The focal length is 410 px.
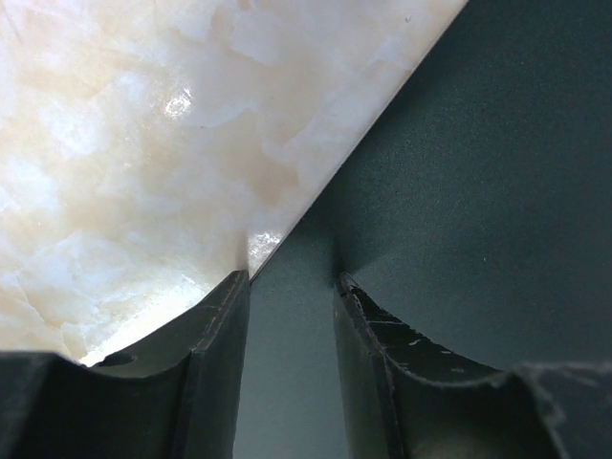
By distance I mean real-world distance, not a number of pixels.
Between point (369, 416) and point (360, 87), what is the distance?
0.280 ft

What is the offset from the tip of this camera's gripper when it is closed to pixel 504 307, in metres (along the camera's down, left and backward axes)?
(0.012, -0.085, -0.018)

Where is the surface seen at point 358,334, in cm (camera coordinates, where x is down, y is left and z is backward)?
(2.2, -1.1, -8.9)

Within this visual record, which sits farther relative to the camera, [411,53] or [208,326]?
[411,53]

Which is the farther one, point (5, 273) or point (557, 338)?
point (557, 338)

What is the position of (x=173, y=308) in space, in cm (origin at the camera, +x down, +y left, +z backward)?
(3.0, 5.1, -15.5)

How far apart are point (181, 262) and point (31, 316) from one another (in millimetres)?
65

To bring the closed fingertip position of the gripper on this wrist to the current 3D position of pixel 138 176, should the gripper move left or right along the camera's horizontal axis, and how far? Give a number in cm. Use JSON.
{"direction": "left", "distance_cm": 4.6}

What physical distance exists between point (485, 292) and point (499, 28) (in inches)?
3.72

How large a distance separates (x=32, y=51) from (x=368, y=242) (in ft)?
0.376

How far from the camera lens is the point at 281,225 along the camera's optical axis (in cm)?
14.0

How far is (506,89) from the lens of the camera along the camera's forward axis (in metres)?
0.121

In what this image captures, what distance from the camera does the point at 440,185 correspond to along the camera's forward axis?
0.447ft

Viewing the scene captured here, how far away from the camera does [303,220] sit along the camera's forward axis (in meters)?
0.139

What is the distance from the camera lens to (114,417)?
0.144 feet

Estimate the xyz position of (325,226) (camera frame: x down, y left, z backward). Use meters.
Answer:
(-0.001, -0.006, -0.141)

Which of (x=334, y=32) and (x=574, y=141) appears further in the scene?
(x=574, y=141)

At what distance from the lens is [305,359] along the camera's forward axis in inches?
6.90

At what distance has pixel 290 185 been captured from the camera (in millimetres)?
132

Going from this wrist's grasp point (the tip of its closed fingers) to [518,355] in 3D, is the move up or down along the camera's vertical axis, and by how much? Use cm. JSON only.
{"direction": "down", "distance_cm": 3.6}

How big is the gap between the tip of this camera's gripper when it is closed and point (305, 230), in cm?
2.1

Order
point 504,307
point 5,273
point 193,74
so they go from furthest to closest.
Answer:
point 504,307 > point 5,273 > point 193,74

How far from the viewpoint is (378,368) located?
7.1 cm

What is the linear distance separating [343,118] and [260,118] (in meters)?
0.024

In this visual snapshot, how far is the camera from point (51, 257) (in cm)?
13.9

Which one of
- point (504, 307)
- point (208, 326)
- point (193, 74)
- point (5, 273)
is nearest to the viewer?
point (208, 326)
